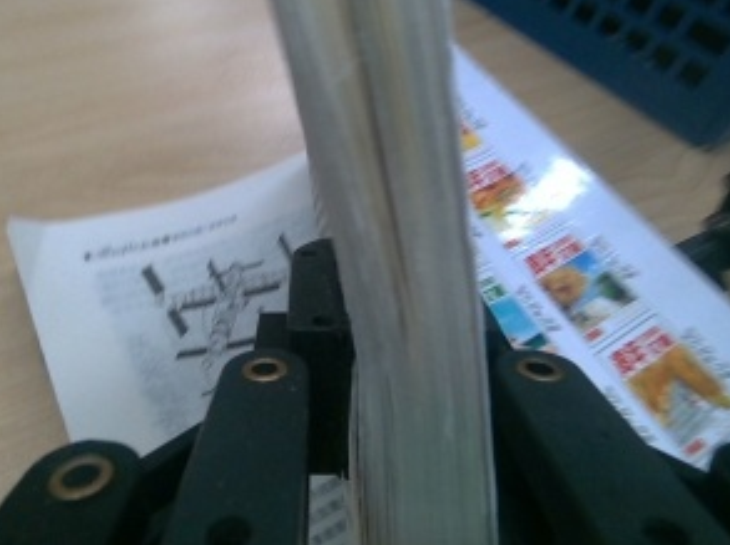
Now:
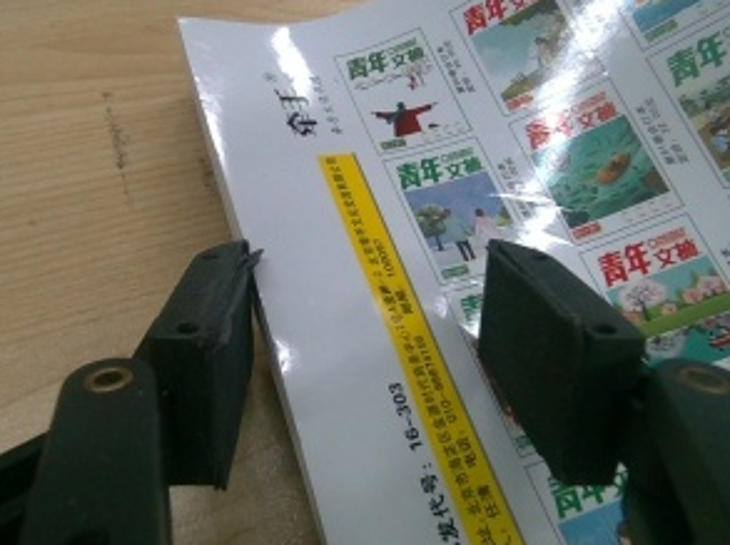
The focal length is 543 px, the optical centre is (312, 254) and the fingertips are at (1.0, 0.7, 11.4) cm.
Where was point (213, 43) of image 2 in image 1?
[40, 244]
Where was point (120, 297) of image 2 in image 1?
out of view
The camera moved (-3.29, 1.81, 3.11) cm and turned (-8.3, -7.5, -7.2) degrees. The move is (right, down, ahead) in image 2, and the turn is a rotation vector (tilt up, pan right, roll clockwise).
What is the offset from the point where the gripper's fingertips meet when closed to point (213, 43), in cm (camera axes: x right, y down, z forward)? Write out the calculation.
Match in image 1: (40, 244)
Lens distortion: small
Without the rotation = (40, 244) rotated by (8.3, 7.5, 7.2) degrees = (128, 139)
Disparity in y = 139 - 43 = 96 px
Pixels from centre = 139 - 254 = -115 px
Depth = (focal length * move down - pixels from centre * move ahead) / disparity = (543 * 1.81 - (-115) * 3.11) / 96 = (982.83 - (-357.65)) / 96 = 1340.48 / 96 = 14.0 cm
Right of the camera = (x - centre x) * depth / focal length = (213 - 312) * 14.0 / 543 = -2.6 cm
Down from the camera = (y - centre y) * depth / focal length = (43 - 254) * 14.0 / 543 = -5.4 cm
From the fingertips = (right, down, depth) - fingertips = (-2.6, -5.4, 14.0) - (1.0, 0.7, 11.4) = (-3.6, -6.1, 2.6) cm
Is that point where the fingertips would close? no
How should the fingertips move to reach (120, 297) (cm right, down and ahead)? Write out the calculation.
Match in image 1: out of view, so can't triangulate
Depth by eye: about 12.7 cm
Right of the camera = (x - centre x) * depth / focal length = (120 - 312) * 12.7 / 543 = -4.5 cm
Down from the camera = (y - centre y) * depth / focal length = (297 - 254) * 12.7 / 543 = 1.0 cm
From the fingertips = (right, down, depth) - fingertips = (-4.5, 1.0, 12.7) - (1.0, 0.7, 11.4) = (-5.5, 0.3, 1.3) cm
Is that point where the fingertips would close? no
